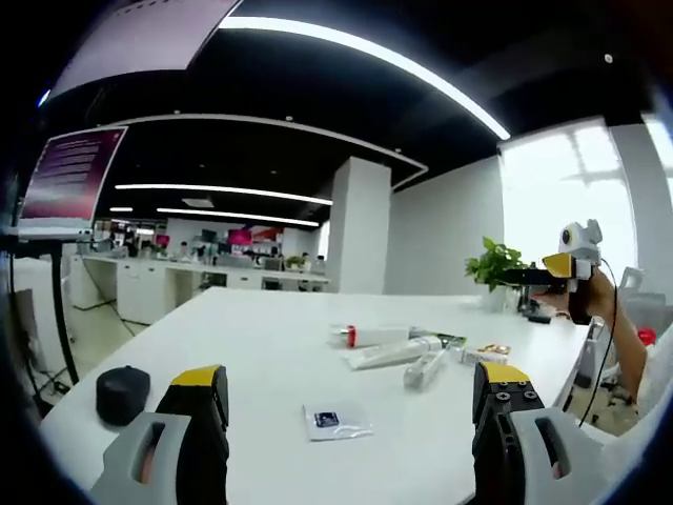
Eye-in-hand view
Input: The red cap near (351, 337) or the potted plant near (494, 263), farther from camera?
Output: the potted plant
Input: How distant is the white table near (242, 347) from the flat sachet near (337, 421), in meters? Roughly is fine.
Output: 0.23 metres
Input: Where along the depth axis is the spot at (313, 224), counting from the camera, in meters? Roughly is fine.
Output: 5.44 metres
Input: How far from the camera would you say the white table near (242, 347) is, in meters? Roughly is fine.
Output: 0.34 metres
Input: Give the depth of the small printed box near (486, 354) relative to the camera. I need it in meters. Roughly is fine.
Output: 0.31 metres
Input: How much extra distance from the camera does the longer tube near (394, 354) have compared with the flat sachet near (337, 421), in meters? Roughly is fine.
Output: 0.16 metres
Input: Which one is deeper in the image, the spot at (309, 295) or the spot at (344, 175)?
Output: the spot at (344, 175)
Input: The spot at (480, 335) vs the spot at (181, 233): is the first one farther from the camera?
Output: no
